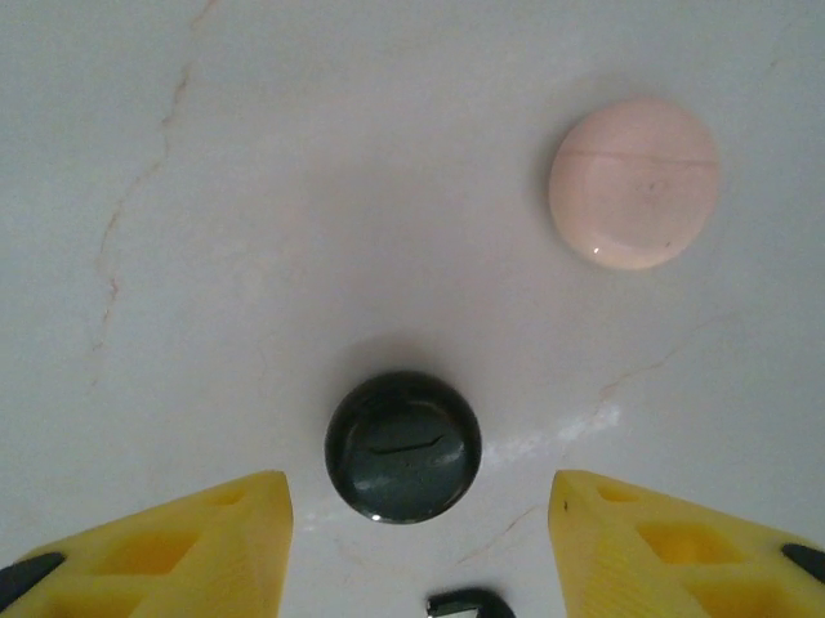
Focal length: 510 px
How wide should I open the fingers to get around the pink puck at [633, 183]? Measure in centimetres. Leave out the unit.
4.8
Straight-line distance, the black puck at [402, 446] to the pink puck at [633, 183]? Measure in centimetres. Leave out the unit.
10.0
